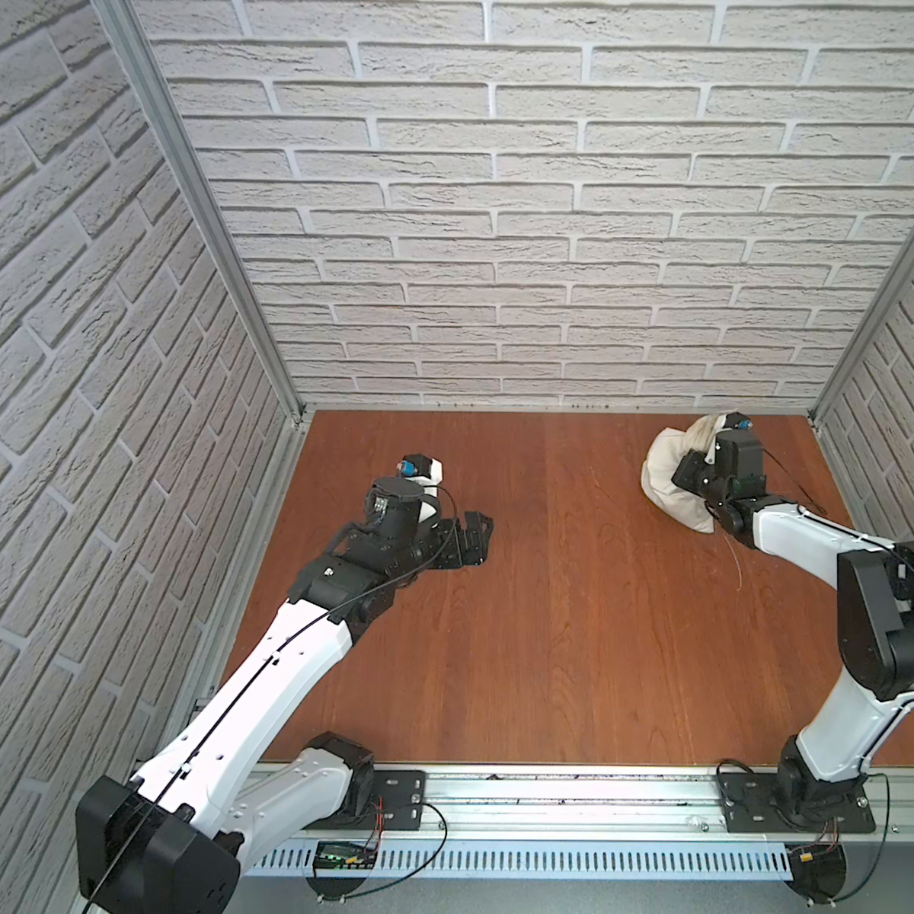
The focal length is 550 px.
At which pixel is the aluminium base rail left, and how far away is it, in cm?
(238, 568), 103.7 cm
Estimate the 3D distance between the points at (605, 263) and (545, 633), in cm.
65.7
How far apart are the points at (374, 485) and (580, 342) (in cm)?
66.9
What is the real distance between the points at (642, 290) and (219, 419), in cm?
80.2
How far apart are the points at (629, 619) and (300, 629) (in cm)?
58.7
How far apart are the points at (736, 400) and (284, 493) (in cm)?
98.0
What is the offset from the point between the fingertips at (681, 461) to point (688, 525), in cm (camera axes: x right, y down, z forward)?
2.3, 11.8, 3.2
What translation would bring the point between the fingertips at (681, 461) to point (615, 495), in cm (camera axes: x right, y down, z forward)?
-10.2, 6.7, 10.0
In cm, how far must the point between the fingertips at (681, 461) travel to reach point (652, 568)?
19.9
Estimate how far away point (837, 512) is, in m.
1.07
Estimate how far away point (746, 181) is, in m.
0.88
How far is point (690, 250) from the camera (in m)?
0.98
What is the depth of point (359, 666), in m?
0.87
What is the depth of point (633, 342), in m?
1.13
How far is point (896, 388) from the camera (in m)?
1.02
